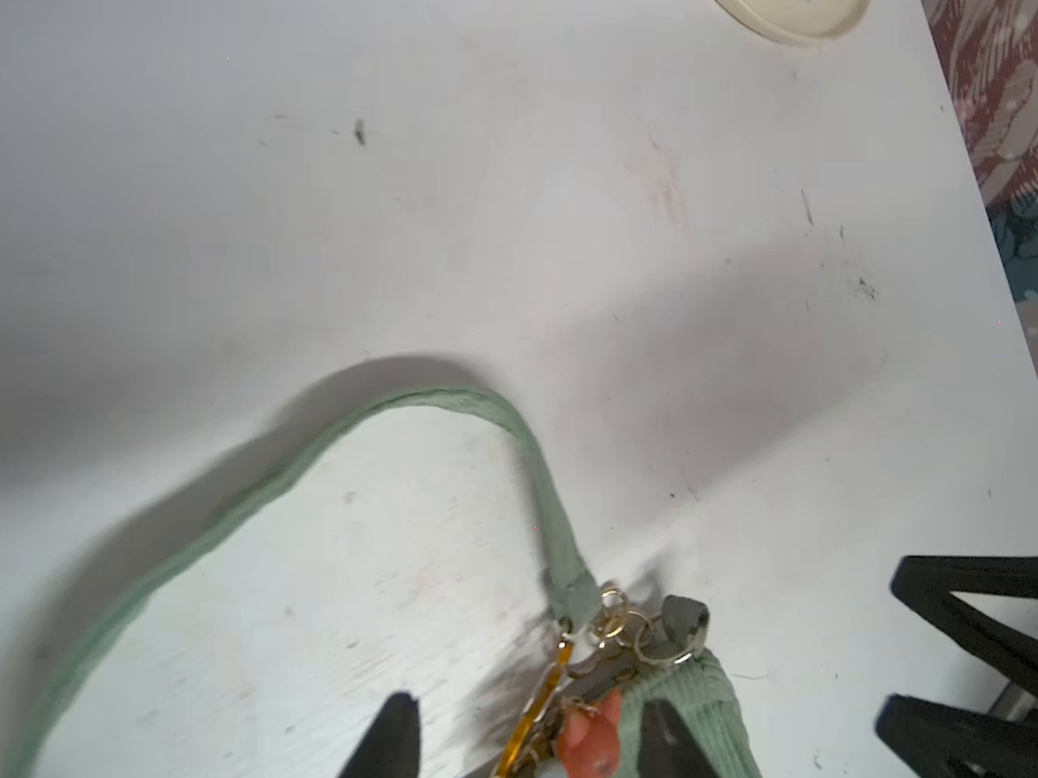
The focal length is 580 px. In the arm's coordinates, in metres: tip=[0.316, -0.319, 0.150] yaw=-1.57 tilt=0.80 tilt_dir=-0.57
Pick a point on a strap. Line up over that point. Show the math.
Strap: at (571, 588)
Going straight down, the gripper lands at: (356, 601)
Offset right in the image ≈ 0.085 m
Offset up in the image ≈ 0.001 m
Image right, in the arm's axes = (cos(yaw), sin(yaw)) = (cos(-1.57), sin(-1.57)) = (0.001, -1.000)
Image up, in the arm's axes = (-sin(yaw), cos(yaw)) = (1.000, 0.001)
Move = offset right × image right + offset up × image up = 0.085 × (0.001, -1.000) + 0.001 × (1.000, 0.001) = (0.001, -0.085) m
Goal = tip + move = (0.316, -0.319) + (0.001, -0.085) = (0.317, -0.404) m
Length of the move = √(0.001² + (-0.085)²) = 0.085 m
Lined up before the move (within 0.02 m)? 0.085 ≥ 0.02, so no
